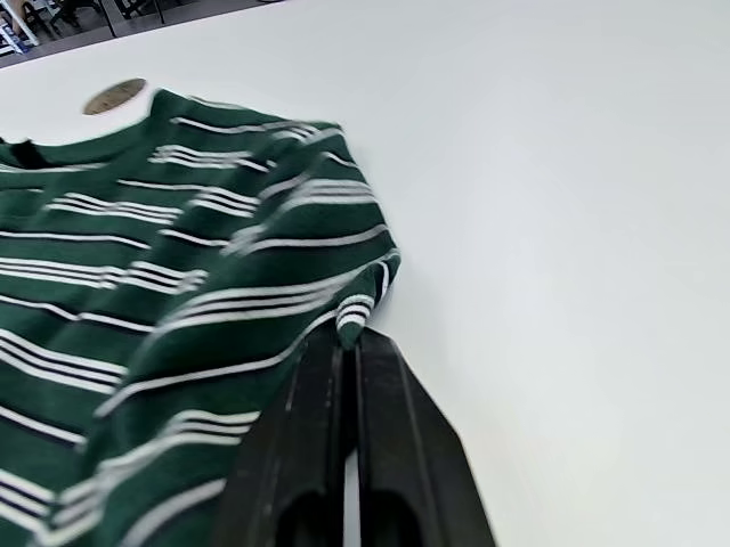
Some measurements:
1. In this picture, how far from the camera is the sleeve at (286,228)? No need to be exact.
0.12 metres.
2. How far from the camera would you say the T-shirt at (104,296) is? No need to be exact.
0.13 metres.
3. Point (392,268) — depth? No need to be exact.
0.12 metres.
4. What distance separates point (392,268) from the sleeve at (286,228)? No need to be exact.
0.04 metres.
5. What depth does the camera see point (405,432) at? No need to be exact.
0.06 metres.
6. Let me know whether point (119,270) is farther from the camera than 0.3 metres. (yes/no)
No.
